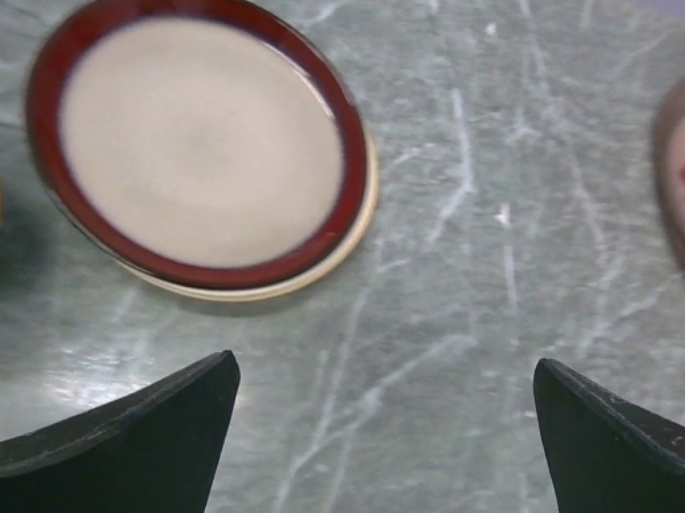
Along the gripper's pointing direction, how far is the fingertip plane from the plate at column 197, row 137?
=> 21.2cm
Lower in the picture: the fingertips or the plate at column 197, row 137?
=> The fingertips
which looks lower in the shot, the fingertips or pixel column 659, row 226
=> The fingertips
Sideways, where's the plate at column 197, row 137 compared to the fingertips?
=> Left by 12.9cm
